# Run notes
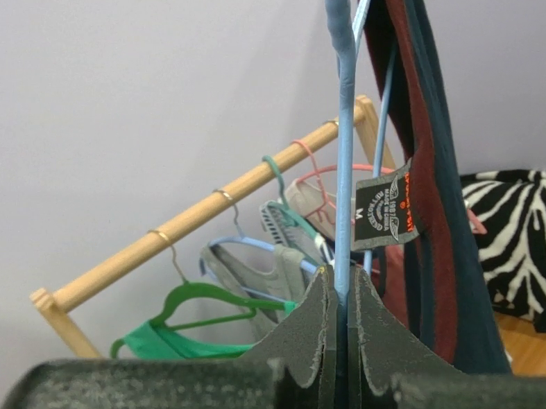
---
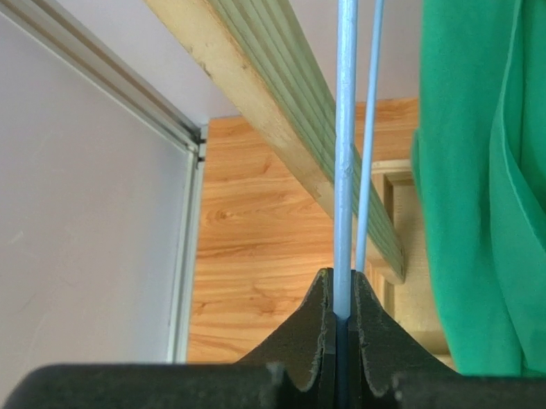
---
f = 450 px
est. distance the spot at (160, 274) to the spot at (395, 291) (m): 0.32
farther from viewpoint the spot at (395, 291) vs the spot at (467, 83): spot at (395, 291)
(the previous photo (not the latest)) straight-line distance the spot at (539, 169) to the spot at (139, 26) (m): 0.85
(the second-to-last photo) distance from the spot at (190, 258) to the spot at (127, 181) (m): 0.18
